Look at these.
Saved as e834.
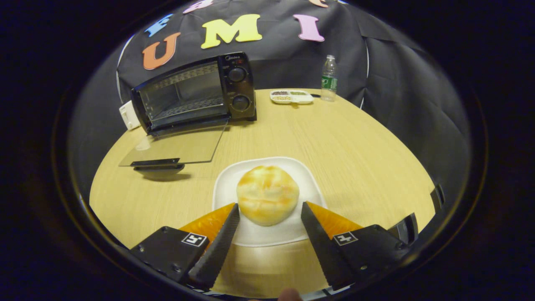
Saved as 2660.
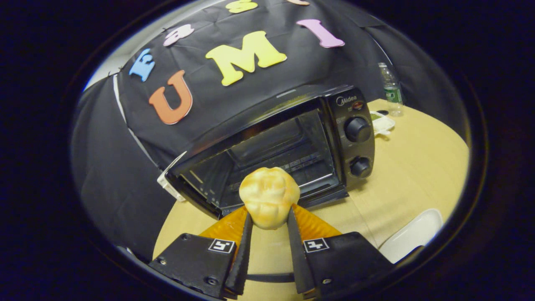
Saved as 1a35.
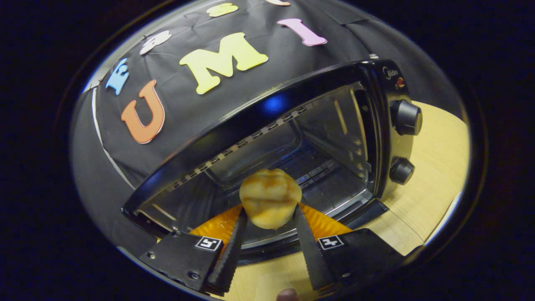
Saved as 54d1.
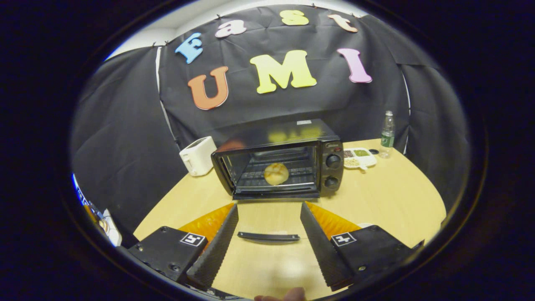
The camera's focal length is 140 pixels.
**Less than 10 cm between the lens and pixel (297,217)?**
nope

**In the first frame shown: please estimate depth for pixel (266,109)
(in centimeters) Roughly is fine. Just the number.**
38

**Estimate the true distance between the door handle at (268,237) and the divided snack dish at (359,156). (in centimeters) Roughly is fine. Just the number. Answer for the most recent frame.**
46

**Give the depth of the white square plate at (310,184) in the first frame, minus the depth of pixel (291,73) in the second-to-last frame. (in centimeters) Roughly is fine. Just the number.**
-30

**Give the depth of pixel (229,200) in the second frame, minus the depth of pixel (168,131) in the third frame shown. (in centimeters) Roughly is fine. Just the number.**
-24

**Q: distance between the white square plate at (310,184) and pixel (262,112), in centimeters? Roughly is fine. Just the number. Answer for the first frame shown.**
27

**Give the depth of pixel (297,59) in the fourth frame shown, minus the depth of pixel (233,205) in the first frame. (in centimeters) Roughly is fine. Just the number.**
47

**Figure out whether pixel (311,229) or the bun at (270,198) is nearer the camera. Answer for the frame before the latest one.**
pixel (311,229)

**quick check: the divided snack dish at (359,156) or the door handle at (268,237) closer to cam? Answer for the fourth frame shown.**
door handle

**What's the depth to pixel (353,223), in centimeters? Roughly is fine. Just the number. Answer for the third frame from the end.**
15

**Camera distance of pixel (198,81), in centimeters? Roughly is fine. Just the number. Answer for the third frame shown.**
46

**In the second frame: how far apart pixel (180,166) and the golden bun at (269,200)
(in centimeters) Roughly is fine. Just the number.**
15

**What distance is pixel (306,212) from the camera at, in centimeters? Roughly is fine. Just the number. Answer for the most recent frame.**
12

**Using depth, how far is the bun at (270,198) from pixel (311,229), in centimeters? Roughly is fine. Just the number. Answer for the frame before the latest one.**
5

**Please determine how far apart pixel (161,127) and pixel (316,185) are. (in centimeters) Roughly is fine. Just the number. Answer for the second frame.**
82

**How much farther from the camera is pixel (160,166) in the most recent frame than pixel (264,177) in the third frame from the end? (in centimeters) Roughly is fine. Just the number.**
54

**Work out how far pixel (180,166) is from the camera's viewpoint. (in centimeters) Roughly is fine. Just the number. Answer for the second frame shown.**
17

